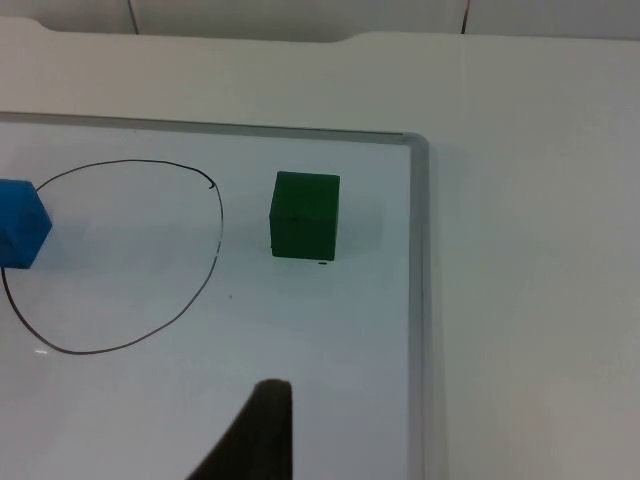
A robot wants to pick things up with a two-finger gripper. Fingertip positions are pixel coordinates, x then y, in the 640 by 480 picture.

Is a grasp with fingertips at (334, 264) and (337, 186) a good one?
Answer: Yes

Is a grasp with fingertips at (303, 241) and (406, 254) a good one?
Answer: No

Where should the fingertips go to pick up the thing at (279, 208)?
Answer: [[262, 218], [351, 223]]

